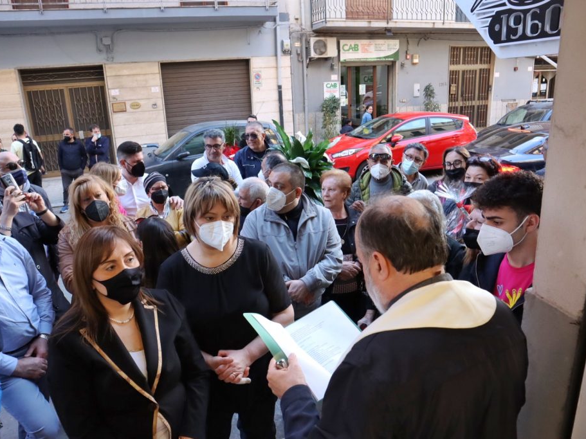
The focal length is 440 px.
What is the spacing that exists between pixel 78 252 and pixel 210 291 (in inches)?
25.2

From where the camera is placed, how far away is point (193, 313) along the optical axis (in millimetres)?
2169

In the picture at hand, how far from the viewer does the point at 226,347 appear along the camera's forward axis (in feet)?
7.39

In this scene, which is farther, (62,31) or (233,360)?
(62,31)

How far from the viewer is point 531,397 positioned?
5.46 feet

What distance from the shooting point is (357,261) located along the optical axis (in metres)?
3.36

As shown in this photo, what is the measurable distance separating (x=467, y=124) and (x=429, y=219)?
10589 mm

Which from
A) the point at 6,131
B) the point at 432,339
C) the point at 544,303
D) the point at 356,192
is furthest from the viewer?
the point at 6,131

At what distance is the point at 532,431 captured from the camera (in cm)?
167

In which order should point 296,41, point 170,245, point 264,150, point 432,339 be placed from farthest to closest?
point 296,41
point 264,150
point 170,245
point 432,339

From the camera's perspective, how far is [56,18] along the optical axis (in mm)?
11124

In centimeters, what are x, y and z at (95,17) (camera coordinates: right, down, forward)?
(-508, -521, 1130)

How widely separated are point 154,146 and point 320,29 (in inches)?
282

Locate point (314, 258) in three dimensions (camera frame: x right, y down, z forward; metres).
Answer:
(0.14, 0.26, 2.93)

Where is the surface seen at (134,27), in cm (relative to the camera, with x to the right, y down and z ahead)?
(-445, -539, 1238)

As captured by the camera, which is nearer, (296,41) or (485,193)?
(485,193)

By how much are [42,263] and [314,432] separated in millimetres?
2583

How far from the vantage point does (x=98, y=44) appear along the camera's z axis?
12156mm

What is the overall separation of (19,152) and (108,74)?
5.02 meters

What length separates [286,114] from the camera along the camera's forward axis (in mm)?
14703

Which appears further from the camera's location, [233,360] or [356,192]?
[356,192]

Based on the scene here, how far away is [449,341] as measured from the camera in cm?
120

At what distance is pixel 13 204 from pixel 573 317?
3.23 meters
